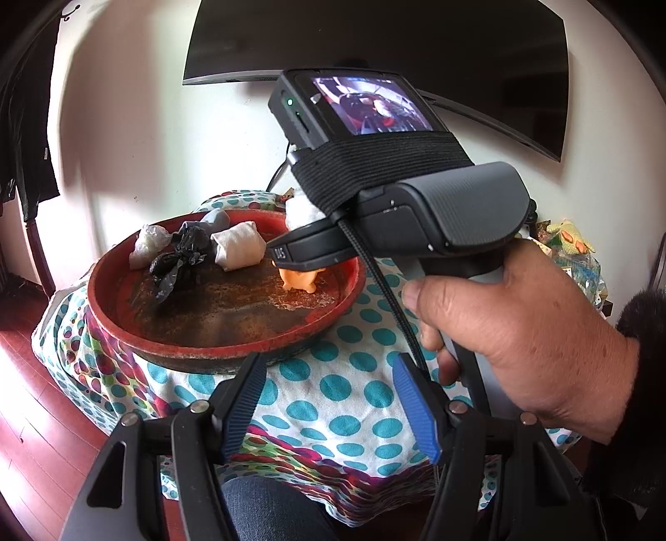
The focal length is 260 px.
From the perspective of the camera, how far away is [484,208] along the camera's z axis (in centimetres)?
7.1

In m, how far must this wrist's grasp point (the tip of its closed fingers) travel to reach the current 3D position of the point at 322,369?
0.080

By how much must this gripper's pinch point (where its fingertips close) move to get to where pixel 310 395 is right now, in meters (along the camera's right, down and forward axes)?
(-0.013, 0.047, 0.051)

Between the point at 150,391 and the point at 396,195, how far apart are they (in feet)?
0.852

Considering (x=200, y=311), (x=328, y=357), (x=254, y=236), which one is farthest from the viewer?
(x=254, y=236)

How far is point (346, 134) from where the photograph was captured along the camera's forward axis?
0.281 ft

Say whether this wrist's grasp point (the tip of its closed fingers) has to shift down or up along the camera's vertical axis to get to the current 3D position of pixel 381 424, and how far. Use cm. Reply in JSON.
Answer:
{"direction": "down", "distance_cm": 7.4}

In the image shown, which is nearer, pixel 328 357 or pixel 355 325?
pixel 328 357

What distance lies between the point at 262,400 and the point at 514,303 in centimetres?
17.8

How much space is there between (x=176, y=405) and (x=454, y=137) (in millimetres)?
297

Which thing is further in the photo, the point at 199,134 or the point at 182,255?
the point at 199,134

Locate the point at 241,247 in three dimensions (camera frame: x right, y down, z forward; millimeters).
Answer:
(-104, -48, 293)

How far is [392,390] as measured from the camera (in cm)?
19.4

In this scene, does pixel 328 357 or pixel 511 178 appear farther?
pixel 328 357

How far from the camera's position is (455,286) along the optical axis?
8.7cm

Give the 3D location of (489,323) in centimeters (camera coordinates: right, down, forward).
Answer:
(5.6, 1.2, 7.5)

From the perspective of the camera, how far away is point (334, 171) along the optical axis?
0.085 meters

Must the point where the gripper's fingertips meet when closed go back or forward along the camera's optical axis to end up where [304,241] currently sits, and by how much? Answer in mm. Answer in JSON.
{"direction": "back", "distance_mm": 22}

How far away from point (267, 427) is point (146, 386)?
0.128m

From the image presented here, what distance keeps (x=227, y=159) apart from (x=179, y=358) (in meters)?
0.588

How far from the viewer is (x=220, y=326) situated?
225mm

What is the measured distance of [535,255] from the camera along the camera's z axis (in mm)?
79

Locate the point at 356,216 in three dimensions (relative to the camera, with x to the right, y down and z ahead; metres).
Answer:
(0.010, -0.026, 0.090)

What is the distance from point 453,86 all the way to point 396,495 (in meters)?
0.746

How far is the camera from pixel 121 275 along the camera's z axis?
0.254 m

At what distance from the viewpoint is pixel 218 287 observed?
276 millimetres

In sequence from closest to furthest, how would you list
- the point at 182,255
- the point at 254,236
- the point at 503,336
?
the point at 503,336
the point at 182,255
the point at 254,236
